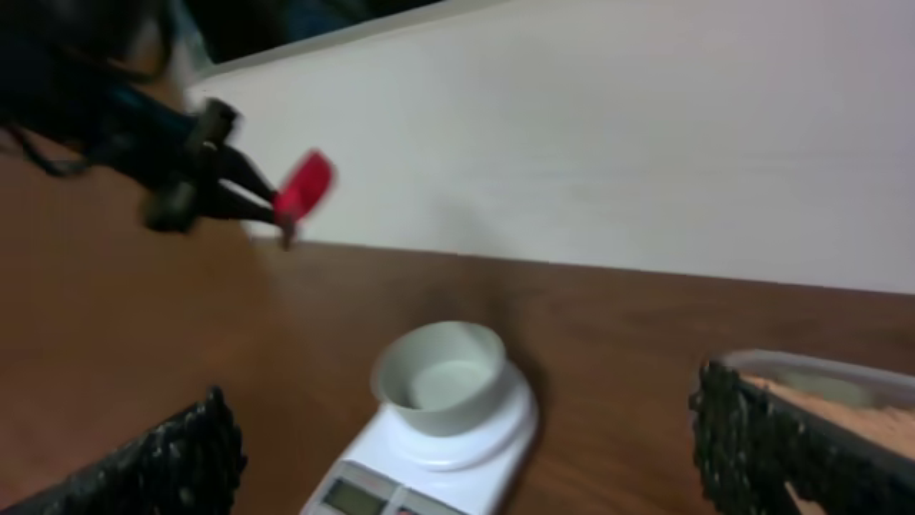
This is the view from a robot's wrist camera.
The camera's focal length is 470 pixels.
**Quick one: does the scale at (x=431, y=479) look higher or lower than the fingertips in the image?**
lower

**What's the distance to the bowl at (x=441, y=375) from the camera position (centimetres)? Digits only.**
47.1

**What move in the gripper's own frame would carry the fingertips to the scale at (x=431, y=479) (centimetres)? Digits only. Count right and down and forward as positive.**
[-2.0, +26.3, +20.4]

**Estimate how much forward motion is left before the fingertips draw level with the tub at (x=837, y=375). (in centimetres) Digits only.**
20.3

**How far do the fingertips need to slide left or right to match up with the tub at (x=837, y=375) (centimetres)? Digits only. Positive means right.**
+28.3

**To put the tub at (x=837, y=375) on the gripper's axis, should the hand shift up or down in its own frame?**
down

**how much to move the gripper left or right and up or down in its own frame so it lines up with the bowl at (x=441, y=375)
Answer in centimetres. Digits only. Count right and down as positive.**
[-1.4, +23.5]

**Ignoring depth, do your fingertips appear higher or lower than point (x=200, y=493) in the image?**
higher

